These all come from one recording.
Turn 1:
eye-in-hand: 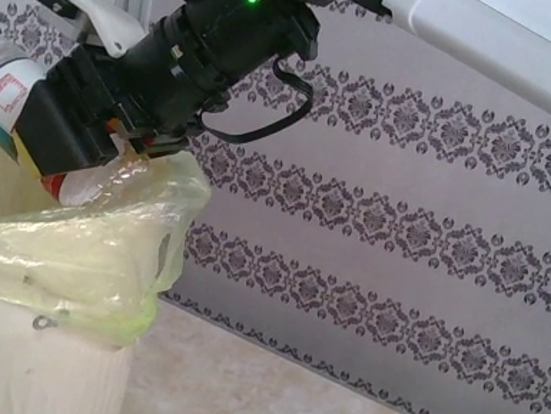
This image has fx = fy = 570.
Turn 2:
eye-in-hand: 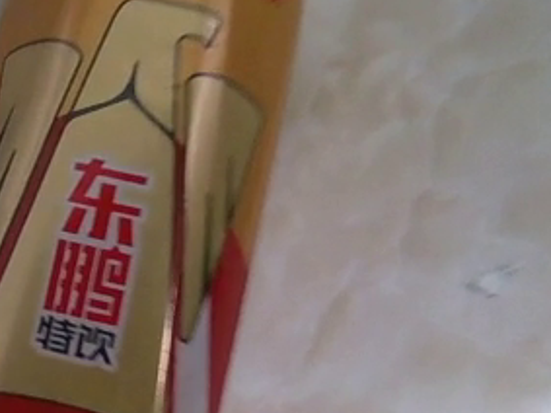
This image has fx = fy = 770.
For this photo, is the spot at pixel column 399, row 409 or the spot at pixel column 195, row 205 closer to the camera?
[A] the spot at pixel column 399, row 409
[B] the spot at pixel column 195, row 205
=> B
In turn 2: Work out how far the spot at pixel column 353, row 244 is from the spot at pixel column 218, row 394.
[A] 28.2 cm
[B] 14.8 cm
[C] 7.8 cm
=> C
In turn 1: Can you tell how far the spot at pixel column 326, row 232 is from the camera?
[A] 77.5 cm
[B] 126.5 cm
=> A
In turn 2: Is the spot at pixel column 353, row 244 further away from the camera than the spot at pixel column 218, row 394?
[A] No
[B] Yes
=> B
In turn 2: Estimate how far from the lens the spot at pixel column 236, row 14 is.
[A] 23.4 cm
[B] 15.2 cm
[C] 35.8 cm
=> B
